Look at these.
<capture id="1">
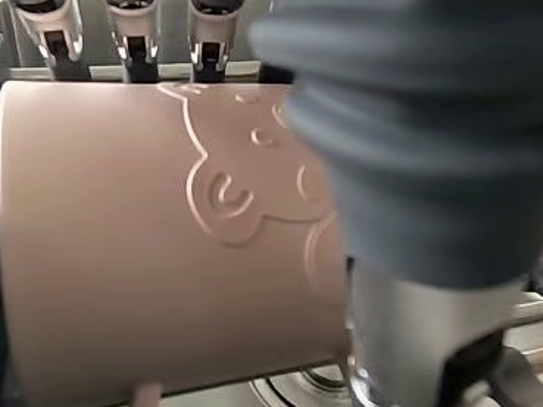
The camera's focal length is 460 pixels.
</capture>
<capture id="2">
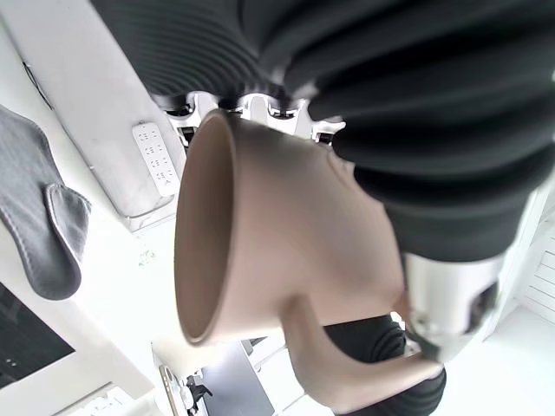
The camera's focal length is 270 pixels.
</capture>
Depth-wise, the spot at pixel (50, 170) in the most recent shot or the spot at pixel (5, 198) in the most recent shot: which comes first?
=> spot at pixel (5, 198) in the most recent shot
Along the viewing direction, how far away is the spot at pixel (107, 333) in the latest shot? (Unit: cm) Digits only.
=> 36.4
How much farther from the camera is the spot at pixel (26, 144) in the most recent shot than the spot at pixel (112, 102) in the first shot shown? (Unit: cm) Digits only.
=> 27.7
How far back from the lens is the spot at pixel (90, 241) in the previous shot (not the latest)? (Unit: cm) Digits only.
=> 8.7
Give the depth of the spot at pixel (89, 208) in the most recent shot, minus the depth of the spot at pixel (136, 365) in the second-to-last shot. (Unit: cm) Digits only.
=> 36.2
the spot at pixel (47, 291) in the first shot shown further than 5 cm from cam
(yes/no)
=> Yes
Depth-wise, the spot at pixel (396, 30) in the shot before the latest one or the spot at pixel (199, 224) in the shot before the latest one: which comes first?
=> spot at pixel (396, 30) in the shot before the latest one
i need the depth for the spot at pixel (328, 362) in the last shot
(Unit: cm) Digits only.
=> 6.5
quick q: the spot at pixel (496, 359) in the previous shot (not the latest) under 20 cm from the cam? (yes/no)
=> Yes
